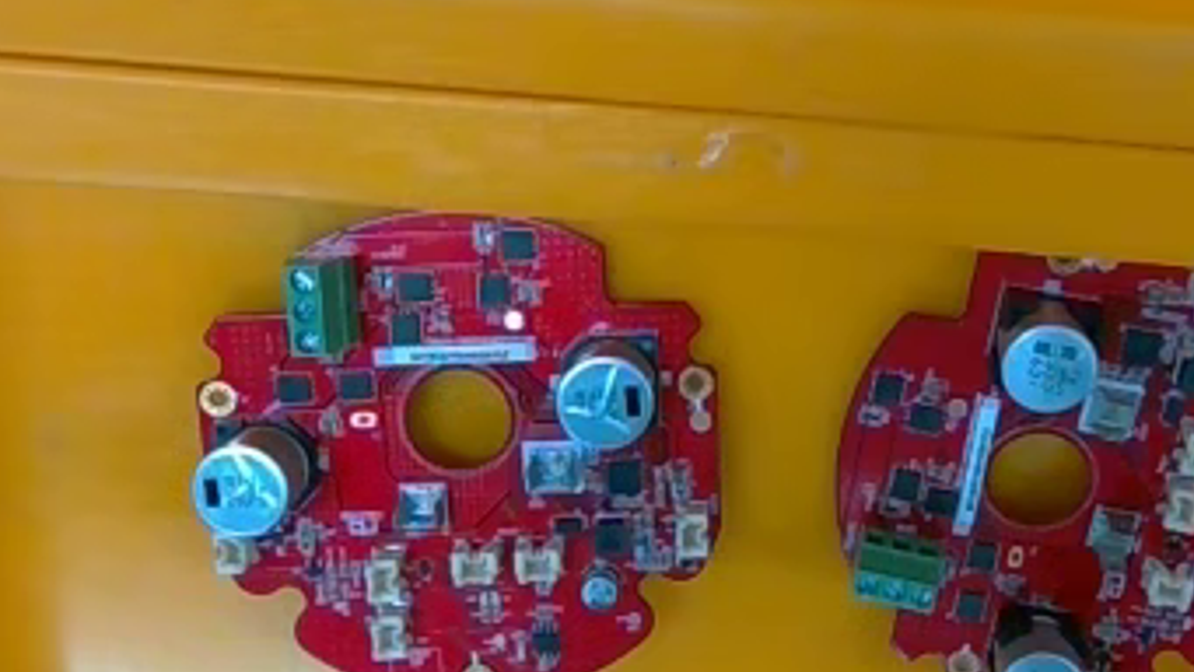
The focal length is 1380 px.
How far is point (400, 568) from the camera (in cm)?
24.9
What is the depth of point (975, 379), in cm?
24.9
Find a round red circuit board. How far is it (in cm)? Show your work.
Pixel: (537, 565)
Opposite edges: (208, 456), (716, 456)
Apparent size = 716 - 208 = 508 px
True size ≈ 8.7 cm
Distance = focal length * true size / apparent size = 1380 * 8.7 / 508 = 23.6 cm
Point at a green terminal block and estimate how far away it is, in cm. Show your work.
Pixel: (320, 309)
Opposite edges: (322, 260), (322, 358)
Apparent size = 358 - 260 = 98 px
True size ≈ 1.7 cm
Distance = focal length * true size / apparent size = 1380 * 1.7 / 98 = 23.9 cm
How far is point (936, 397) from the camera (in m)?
0.251
